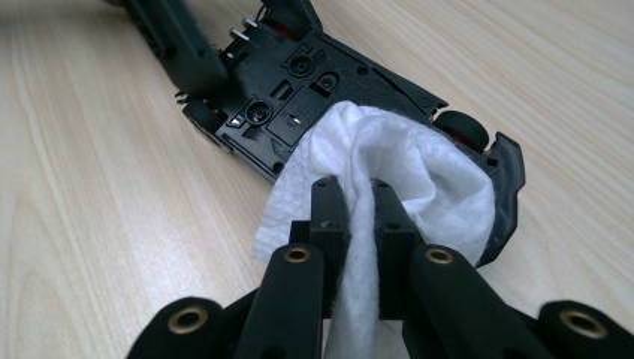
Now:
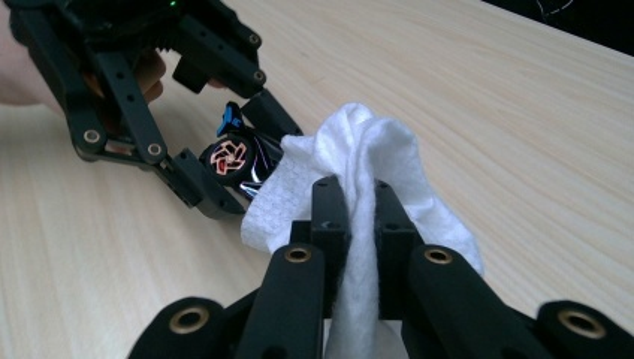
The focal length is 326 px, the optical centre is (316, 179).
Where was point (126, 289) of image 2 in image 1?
[158, 142]
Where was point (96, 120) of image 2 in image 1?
moved
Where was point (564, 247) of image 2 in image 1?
[619, 120]
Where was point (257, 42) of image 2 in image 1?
moved
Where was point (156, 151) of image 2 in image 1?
moved
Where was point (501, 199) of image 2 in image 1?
[552, 75]
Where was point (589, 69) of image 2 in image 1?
out of view
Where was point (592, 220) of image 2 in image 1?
out of view
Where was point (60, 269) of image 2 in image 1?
[93, 124]
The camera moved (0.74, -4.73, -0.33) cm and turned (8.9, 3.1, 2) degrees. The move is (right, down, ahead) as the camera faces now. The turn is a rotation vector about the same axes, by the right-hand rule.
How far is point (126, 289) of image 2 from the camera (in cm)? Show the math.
Match in image 1: (158, 142)
Lens distortion: small
Without the rotation = (158, 142) rotated by (-8.9, -3.1, -2) degrees = (136, 198)
Disparity in y = 198 − 289 = -91 px
Pixels from centre = 198 − 179 = 19 px
Depth = (focal length × move down − pixels from centre × move ahead) / disparity = (326 × (-4.73) − 19 × (-0.33)) / (-91) = (-1541.98 − (-6.27)) / (-91) = -1535.71 / (-91) = 16.9 cm
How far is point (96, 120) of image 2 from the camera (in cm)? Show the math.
Match in image 1: it moved, so can't triangulate
Depth by eye ≈ 13.1 cm
